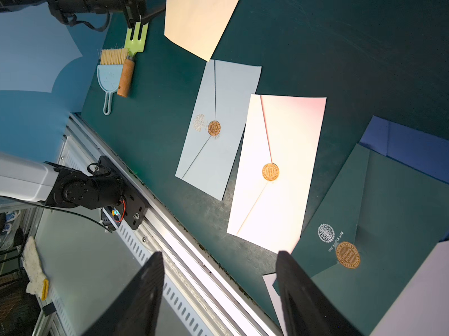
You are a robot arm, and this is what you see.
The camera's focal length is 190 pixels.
Looking at this image, is the cream envelope at (284,120) placed to the right or the left of the dark green envelope at (391,210)?
left

Which way in the image, up or down, should the robot move the cream envelope at (284,120) to put it at the dark green envelope at (391,210)?
down

Would the gripper's fingertips stop short of the dark green envelope at (391,210) on a forward move of 2.2 inches?
yep

